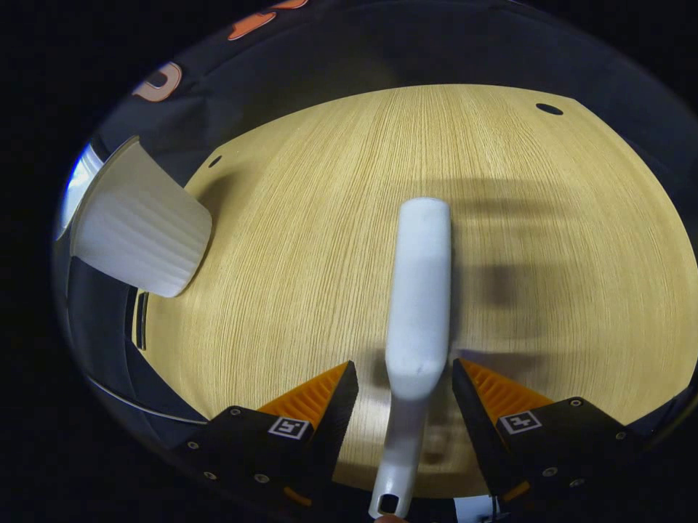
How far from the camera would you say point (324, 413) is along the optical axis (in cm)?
8.4

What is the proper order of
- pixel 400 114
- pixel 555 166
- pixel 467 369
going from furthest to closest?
1. pixel 400 114
2. pixel 555 166
3. pixel 467 369

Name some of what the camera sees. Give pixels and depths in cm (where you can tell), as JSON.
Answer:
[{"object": "bin", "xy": [141, 232]}, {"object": "white broom", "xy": [421, 290]}, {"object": "wooden desktop", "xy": [307, 276], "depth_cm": 19.0}]

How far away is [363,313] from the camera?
0.523ft

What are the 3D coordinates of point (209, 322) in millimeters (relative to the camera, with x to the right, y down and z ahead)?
(-158, 72, 216)

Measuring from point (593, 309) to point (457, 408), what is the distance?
126 millimetres

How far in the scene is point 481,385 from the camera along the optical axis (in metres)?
0.087

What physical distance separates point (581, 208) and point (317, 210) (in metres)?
0.249

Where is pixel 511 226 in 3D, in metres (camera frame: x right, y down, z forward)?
(0.121, -0.032, 0.143)

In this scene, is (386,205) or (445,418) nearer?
(445,418)

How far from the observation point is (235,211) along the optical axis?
0.934ft

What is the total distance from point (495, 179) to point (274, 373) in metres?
0.267

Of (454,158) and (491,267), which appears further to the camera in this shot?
(454,158)

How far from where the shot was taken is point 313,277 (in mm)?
188

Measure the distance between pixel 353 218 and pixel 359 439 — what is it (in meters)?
0.201

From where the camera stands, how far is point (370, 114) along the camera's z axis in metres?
0.286

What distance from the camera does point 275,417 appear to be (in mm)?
72

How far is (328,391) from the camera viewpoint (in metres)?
0.104
